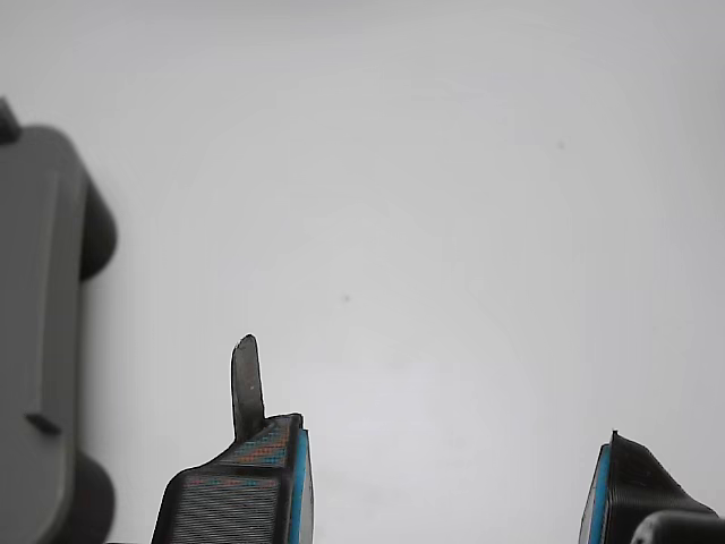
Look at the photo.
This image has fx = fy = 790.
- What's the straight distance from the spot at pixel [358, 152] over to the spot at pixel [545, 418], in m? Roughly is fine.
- 0.14 m
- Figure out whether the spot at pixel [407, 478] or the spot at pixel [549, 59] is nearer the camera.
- the spot at pixel [407, 478]
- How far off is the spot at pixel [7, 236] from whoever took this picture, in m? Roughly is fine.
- 0.26 m
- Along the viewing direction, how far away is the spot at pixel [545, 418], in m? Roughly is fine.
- 0.28 m
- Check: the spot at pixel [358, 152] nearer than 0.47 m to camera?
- yes
